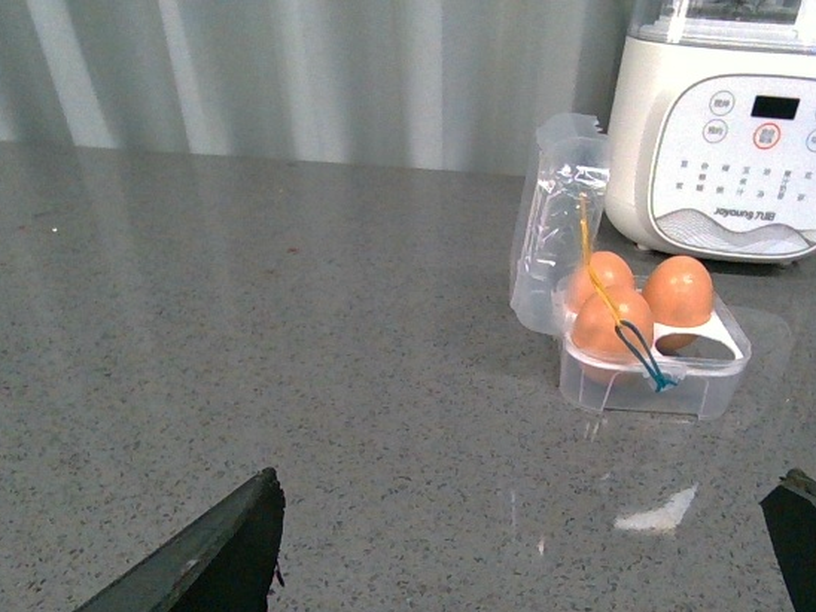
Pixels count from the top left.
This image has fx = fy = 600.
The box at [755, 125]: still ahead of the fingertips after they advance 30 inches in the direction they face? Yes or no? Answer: No.
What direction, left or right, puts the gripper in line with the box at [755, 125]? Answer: Right.
